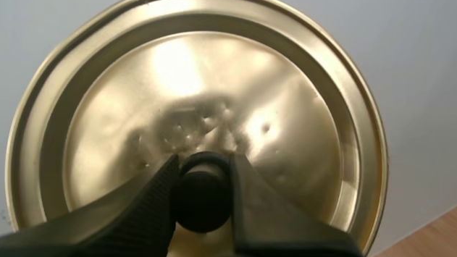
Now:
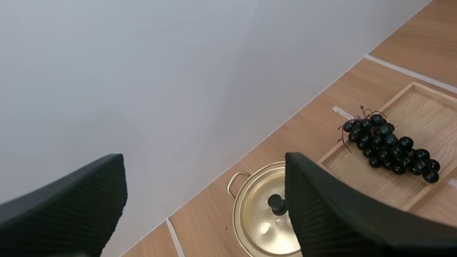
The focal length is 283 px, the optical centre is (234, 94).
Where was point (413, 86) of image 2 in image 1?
out of view
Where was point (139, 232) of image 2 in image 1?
out of view
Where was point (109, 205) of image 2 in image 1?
on the gripper
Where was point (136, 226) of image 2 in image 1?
out of view
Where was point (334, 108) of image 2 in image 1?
out of view
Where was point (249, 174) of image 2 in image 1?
out of view
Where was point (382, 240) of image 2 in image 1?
on the gripper
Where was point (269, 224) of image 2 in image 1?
out of view
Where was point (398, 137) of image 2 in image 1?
out of view
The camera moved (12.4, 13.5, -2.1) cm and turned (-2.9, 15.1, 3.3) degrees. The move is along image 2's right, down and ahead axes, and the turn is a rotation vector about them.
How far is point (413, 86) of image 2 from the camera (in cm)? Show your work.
Same point in image 1: out of view, so can't triangulate
Depth by eye ≈ 55.6 cm
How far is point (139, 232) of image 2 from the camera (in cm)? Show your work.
Same point in image 1: out of view, so can't triangulate
Depth by eye ≈ 61.2 cm
